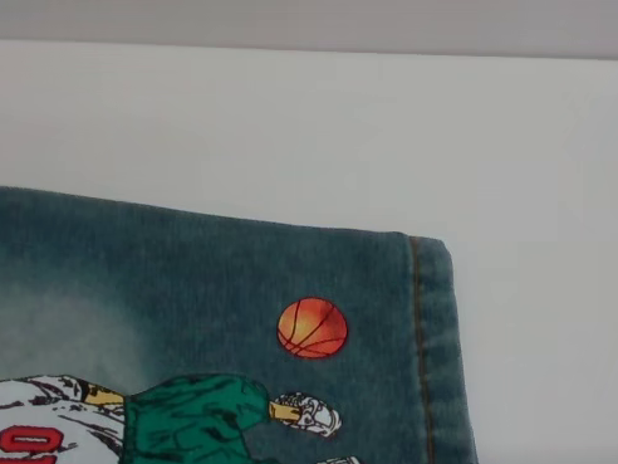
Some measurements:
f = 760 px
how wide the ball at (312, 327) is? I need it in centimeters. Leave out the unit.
2.7

